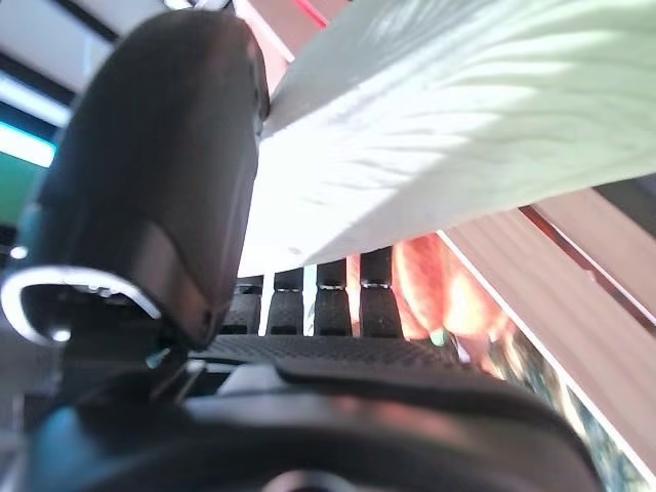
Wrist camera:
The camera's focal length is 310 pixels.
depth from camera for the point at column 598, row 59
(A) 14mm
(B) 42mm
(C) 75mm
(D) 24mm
C
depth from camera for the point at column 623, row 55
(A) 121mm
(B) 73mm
B
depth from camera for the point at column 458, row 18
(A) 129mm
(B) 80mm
B
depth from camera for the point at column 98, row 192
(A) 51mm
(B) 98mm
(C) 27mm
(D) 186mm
A
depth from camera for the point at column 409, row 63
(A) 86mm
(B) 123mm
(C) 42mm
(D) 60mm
A
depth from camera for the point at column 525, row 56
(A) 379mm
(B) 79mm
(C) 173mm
B
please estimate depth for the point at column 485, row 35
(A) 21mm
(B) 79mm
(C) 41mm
B
